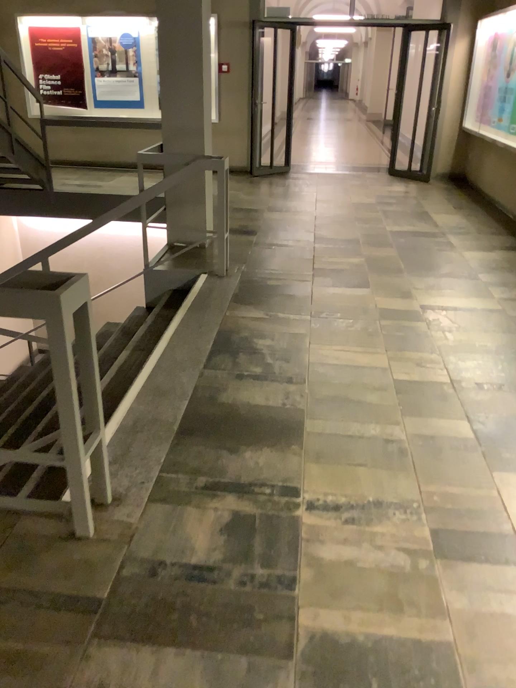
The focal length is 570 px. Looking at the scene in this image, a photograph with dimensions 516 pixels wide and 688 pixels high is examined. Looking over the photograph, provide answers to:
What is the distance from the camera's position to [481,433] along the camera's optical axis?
8.55ft

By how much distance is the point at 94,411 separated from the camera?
201 centimetres

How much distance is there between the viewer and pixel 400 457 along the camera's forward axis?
7.97 ft

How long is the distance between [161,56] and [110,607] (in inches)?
176

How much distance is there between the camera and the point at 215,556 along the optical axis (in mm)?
1894

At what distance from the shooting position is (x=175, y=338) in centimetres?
345

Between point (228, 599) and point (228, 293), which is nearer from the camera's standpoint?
point (228, 599)

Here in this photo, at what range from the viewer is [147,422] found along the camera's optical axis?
103 inches

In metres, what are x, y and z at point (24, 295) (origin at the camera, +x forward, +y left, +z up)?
(1.71, 0.70, 0.12)

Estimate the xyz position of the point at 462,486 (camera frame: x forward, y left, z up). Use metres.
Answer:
(2.26, -0.82, -0.60)

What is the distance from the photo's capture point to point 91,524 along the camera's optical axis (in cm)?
202

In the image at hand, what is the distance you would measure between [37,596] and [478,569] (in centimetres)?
141

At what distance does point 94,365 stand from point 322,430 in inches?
45.7

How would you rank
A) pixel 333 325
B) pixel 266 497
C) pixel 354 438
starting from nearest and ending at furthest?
pixel 266 497 → pixel 354 438 → pixel 333 325

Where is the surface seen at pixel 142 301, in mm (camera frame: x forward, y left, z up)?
(4602, 928, 287)

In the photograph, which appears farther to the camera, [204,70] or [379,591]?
[204,70]

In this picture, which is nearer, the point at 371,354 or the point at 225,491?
the point at 225,491

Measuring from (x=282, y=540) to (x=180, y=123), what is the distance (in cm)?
397

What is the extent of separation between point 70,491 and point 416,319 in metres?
2.57

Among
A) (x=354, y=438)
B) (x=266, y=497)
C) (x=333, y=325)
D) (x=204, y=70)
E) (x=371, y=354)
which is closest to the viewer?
(x=266, y=497)

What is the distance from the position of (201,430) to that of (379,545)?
37.8 inches

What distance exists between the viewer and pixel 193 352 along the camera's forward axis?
329 cm

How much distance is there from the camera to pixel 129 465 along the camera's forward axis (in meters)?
2.33
